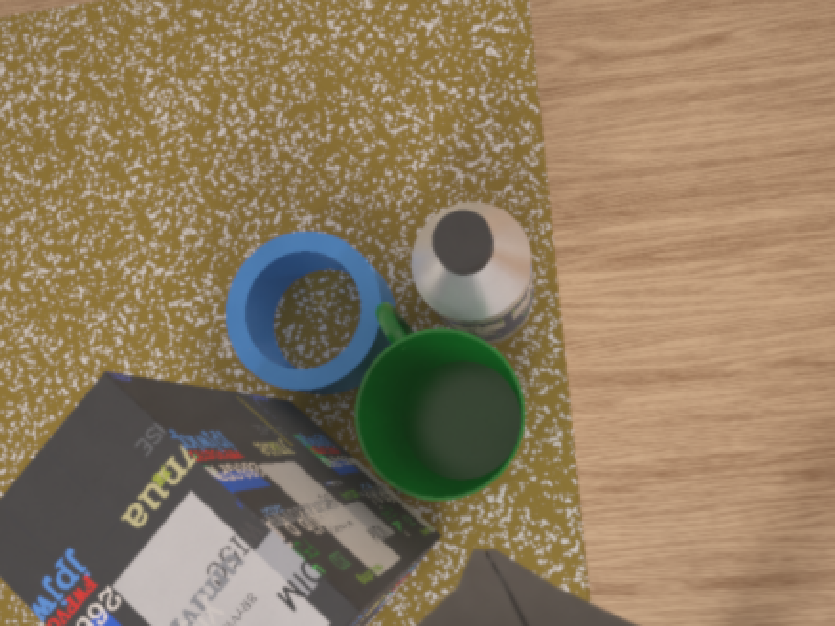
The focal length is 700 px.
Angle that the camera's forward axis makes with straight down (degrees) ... 15 deg
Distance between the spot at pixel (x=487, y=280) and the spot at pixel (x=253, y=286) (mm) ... 171 millimeters
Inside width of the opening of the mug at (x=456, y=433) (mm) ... 87 millimeters
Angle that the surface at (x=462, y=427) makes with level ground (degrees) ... 0 deg
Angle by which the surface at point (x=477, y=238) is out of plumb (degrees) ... 90 deg
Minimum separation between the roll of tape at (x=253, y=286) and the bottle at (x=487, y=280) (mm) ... 29 millimeters
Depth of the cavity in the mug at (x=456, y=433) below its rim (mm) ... 100 millimeters
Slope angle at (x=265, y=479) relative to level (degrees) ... 90 deg
